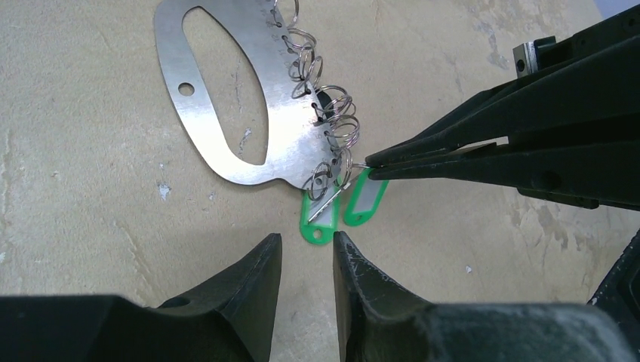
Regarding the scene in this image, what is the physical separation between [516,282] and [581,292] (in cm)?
9.2

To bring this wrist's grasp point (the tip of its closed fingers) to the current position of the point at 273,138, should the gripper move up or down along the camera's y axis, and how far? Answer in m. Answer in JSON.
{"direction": "up", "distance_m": 0.052}

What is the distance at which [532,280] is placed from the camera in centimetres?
26.8

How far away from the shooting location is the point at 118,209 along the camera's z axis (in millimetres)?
147

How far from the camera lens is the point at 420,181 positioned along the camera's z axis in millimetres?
238

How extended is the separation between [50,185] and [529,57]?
0.226 metres

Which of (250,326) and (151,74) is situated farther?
(151,74)

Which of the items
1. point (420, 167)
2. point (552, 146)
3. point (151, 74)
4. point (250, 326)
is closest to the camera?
point (250, 326)

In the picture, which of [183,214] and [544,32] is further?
[544,32]

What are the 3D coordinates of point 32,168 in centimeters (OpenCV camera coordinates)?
(-12.4, -0.7, 13.6)

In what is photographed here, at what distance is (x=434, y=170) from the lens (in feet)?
0.470

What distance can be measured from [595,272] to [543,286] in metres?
0.091

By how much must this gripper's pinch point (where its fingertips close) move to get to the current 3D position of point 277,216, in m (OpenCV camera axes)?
(-0.019, -0.007, 0.032)

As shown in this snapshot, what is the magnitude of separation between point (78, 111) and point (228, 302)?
0.447ft

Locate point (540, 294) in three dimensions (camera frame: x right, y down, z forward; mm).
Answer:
(179, 92, 268)

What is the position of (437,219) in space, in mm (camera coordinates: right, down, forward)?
(82, 26, 236)

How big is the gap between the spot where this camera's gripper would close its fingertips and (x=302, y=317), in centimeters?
5.2

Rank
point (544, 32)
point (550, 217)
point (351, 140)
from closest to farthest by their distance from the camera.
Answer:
point (351, 140), point (550, 217), point (544, 32)

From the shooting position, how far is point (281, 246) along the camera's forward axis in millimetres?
129

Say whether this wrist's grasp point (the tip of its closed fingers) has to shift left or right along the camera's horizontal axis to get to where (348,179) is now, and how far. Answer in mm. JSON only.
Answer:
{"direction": "right", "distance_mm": 22}

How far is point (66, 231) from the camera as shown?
136 mm

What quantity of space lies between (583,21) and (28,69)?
0.640 meters

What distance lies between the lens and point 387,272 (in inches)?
8.05

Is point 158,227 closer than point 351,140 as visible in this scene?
Yes

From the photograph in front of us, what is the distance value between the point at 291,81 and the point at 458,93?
0.162 m

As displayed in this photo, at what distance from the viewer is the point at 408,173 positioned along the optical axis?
0.152 metres

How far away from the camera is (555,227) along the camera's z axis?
303mm
